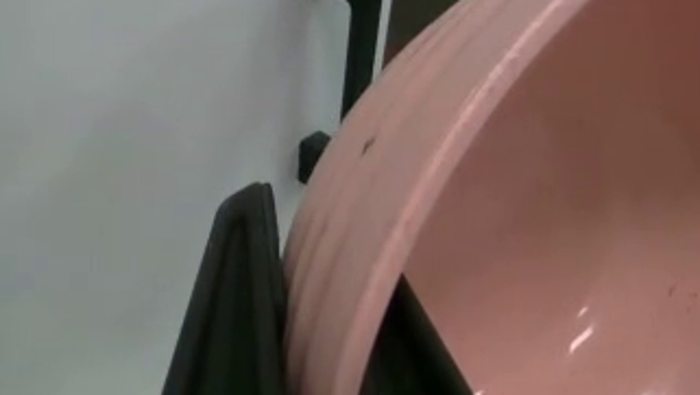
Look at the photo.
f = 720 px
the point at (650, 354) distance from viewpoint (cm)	16.8
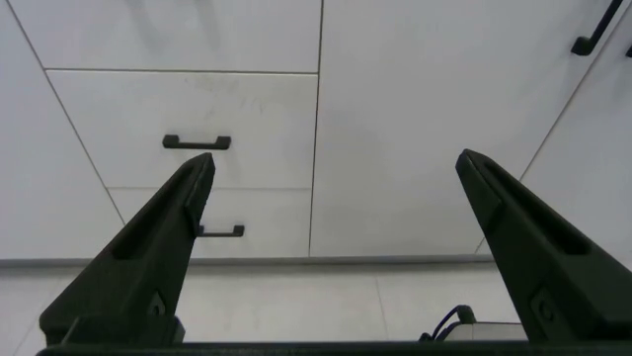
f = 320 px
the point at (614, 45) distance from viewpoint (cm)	45.2
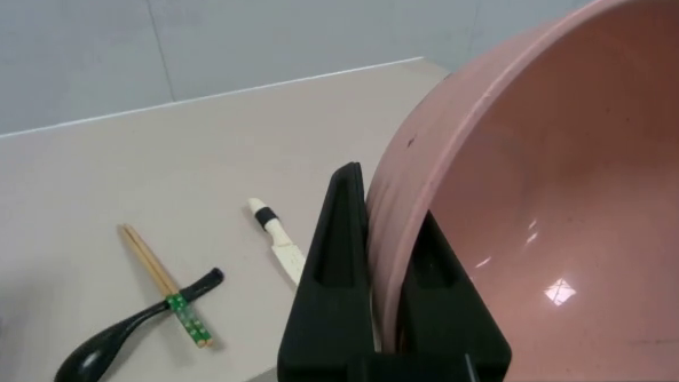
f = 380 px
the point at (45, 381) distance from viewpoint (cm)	33.0
